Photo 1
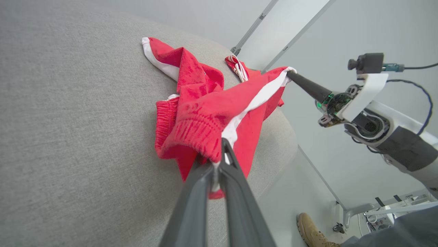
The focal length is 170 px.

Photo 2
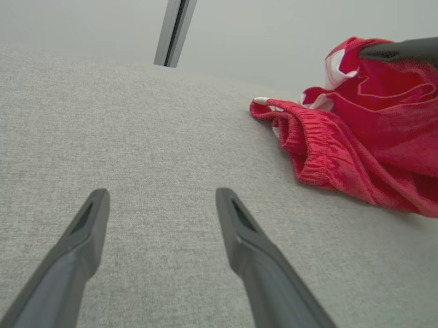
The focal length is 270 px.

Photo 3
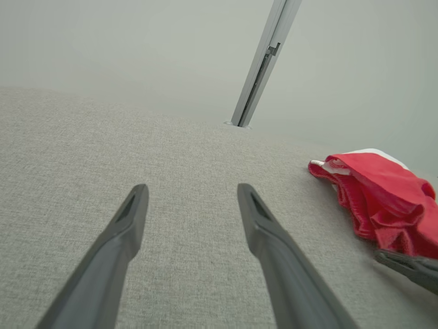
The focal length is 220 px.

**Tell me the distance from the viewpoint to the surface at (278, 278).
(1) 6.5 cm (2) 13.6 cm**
(1) 6.5 cm

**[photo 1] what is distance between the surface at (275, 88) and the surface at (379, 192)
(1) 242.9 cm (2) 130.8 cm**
(2) 130.8 cm

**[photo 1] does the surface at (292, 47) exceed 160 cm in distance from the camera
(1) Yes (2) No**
(2) No

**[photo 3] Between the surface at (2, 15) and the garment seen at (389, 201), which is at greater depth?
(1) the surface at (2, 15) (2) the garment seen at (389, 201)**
(1) the surface at (2, 15)

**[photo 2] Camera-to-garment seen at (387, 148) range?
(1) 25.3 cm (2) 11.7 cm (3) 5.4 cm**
(1) 25.3 cm

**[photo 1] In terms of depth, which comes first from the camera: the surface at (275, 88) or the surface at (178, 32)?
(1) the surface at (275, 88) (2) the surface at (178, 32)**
(1) the surface at (275, 88)

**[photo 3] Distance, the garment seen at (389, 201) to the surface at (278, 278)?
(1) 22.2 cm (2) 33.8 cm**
(1) 22.2 cm

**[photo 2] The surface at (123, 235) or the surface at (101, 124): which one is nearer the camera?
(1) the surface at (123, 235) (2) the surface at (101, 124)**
(1) the surface at (123, 235)

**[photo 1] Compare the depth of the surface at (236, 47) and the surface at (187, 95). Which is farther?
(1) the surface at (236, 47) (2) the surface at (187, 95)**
(1) the surface at (236, 47)

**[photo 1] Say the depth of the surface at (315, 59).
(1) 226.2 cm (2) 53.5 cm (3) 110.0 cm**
(3) 110.0 cm

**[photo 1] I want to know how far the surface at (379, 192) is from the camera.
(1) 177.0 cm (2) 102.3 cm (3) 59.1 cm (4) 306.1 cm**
(2) 102.3 cm

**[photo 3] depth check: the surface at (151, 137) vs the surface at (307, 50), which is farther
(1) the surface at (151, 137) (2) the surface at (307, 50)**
(2) the surface at (307, 50)

